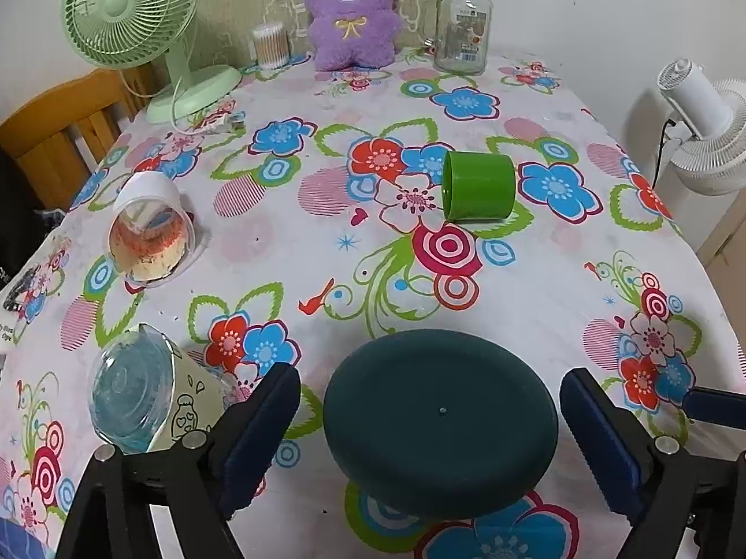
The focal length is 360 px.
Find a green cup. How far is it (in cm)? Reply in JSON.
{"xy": [478, 187], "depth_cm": 23.7}
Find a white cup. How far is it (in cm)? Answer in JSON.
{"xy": [150, 233], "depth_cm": 25.3}
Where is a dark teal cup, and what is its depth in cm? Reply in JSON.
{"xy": [442, 435], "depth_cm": 7.8}
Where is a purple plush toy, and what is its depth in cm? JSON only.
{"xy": [352, 14], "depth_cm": 39.2}
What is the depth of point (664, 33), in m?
0.502
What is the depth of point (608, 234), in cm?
27.1
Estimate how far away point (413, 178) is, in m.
0.301
